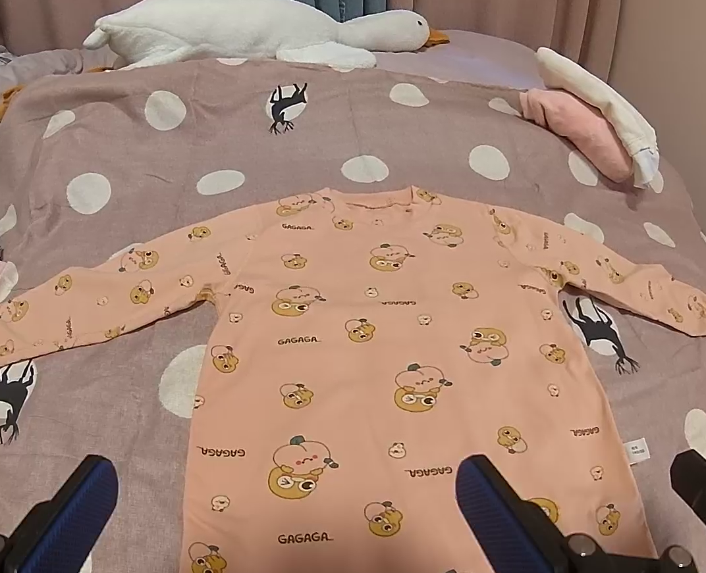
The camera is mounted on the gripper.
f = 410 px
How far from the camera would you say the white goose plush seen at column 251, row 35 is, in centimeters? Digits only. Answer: 63.4
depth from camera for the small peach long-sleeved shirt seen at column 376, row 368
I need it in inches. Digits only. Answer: 12.5
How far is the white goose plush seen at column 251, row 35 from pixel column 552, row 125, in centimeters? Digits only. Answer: 55.1
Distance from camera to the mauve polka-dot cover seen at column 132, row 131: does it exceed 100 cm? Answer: No
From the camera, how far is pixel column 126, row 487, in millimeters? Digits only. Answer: 224
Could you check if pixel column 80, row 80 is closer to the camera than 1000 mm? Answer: Yes
